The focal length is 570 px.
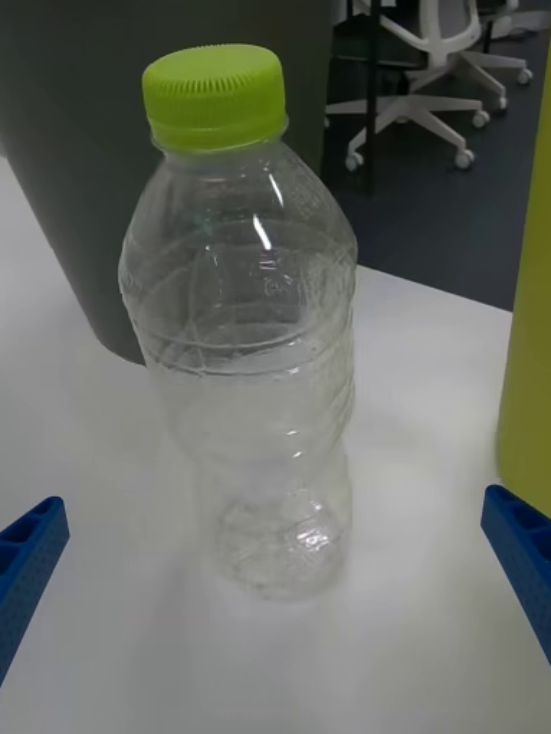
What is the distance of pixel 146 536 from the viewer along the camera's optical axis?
10.54 inches

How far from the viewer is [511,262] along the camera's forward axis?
5.319 feet

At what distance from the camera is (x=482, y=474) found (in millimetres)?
279

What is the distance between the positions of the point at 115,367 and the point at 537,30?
4.038 metres

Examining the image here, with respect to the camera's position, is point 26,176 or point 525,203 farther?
point 525,203

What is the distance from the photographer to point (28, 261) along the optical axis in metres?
0.453

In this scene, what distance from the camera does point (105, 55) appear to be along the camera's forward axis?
8.14 inches

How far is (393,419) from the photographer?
0.309 metres

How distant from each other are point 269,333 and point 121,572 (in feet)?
0.546

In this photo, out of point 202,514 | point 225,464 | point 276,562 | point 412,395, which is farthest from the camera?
point 412,395

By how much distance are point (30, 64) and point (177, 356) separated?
0.492ft

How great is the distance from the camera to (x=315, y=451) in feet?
0.592

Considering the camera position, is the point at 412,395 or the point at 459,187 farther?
the point at 459,187

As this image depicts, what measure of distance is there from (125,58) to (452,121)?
2.552m

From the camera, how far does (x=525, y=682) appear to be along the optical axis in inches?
8.34

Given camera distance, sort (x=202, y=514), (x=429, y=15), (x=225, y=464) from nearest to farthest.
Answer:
(x=225, y=464) → (x=202, y=514) → (x=429, y=15)

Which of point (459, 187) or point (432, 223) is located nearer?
point (432, 223)

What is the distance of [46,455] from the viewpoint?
30.7 centimetres

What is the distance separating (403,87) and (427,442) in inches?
92.55

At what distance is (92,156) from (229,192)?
0.472 feet

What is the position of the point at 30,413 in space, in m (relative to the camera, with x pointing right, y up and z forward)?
(-0.143, -0.027, 0.331)

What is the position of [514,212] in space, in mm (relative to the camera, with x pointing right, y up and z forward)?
(783, 508, 1826)

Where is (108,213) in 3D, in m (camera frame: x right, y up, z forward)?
(-0.079, 0.073, 0.265)
